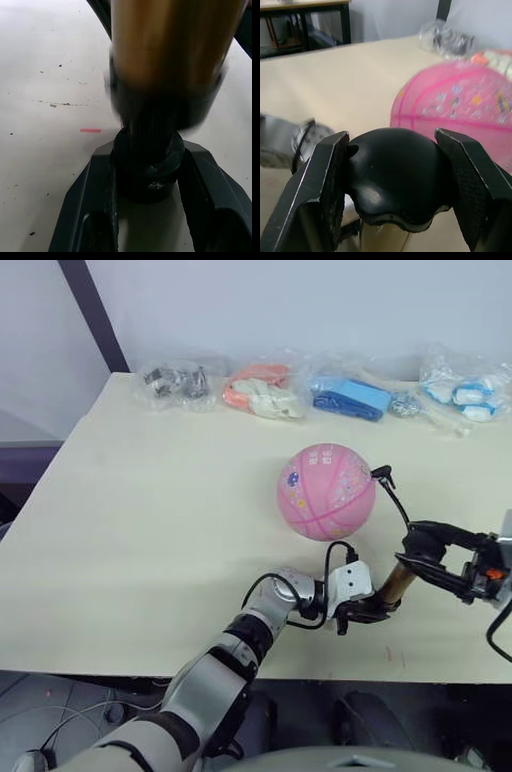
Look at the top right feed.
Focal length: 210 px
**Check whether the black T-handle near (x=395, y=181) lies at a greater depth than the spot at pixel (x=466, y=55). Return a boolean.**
false

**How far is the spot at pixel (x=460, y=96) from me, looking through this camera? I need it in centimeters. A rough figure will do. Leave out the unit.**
22

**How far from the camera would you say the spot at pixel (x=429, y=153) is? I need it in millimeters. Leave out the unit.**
83

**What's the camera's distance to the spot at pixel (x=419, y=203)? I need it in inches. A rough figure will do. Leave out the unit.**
3

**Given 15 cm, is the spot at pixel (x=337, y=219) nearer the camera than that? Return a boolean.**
true

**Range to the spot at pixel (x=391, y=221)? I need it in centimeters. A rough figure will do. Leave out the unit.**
7

